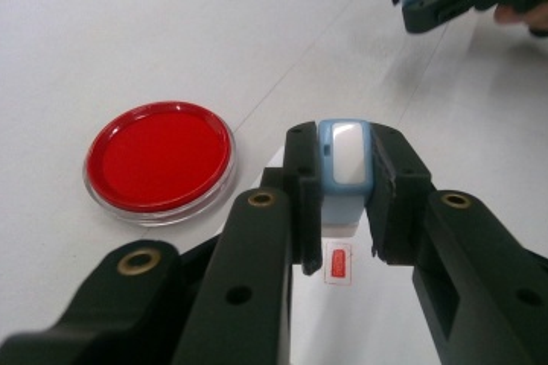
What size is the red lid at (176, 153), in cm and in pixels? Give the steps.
True span ≈ 7.5 cm
Endpoints: (87, 167), (232, 146)
Span in the image = √((232 − 87)² + (167 − 146)²) = 147 px
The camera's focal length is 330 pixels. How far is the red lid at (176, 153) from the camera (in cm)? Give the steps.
Distance = focal length × true span ÷ span in the image = 330 × 7.5 ÷ 147 = 16.8 cm
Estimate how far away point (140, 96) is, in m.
0.224
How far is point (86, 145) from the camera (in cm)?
19.8
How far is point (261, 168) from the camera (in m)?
0.199
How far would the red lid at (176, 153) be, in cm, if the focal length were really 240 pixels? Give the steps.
Distance = focal length × true span ÷ span in the image = 240 × 7.5 ÷ 147 = 12.2 cm
